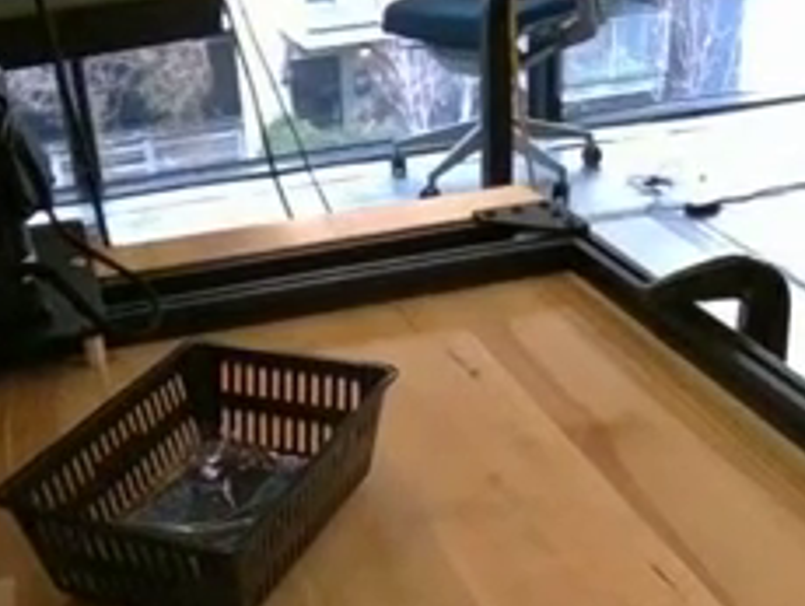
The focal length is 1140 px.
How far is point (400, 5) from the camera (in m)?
3.21
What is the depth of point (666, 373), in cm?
60.6
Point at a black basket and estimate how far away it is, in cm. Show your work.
Position in the image: (295, 404)
Opposite edges: (71, 593), (368, 365)
Size in pixels = sqrt((368 - 71)^2 + (593 - 365)^2) = 374 px
Physical size ≈ 16.8 cm
Depth = focal length * physical size / size in pixels = 1140 * 16.8 / 374 = 51.2 cm
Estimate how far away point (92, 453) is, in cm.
48.6
